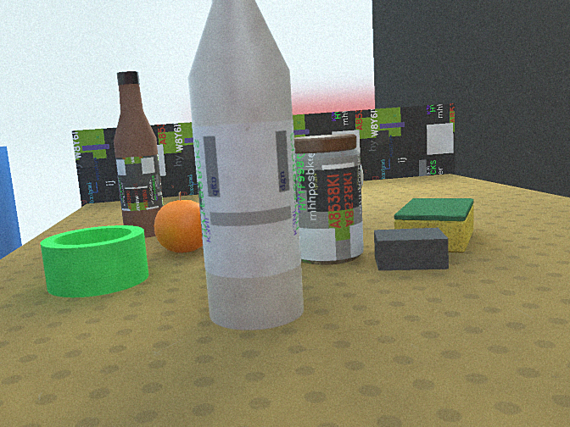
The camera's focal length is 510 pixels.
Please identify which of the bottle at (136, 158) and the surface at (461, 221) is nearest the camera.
Should be the surface at (461, 221).
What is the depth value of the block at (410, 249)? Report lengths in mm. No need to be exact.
I'd say 497mm.
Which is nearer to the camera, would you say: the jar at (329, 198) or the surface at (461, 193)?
It's the jar at (329, 198).
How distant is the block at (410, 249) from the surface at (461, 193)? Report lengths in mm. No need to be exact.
Somewhere around 477mm.
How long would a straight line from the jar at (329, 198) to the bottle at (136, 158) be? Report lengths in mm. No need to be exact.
The distance is about 314mm.
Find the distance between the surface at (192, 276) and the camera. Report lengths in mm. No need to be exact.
Depth: 519mm.
